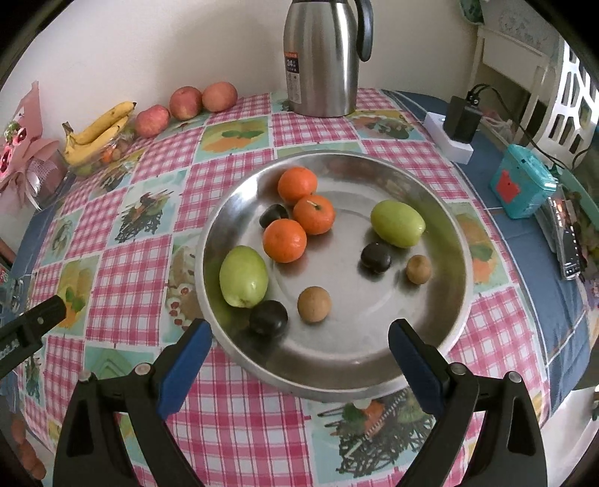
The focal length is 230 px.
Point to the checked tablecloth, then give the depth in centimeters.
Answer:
(124, 277), 20.6 centimeters

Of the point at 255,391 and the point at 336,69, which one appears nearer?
the point at 255,391

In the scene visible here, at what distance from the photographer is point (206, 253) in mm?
179

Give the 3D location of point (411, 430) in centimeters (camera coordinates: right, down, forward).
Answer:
(8.6, 13.2, 12.2)

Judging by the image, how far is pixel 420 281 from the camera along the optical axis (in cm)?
17.1

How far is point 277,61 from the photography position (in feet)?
1.173

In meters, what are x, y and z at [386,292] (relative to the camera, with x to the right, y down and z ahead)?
(0.075, 0.030, 0.184)

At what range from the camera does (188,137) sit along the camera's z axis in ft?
1.093

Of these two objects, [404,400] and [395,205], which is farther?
[395,205]

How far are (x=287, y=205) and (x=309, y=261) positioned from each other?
6.7cm

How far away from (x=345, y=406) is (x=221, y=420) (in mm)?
95

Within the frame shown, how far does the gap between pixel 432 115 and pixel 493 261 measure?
0.279 metres

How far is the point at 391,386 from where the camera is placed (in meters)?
0.118

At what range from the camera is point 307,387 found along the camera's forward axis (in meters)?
0.122

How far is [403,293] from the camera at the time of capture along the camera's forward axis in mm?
182

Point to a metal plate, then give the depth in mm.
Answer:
(337, 375), 142 mm

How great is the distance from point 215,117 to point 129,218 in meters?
0.257

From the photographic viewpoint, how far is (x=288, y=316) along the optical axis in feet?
0.588
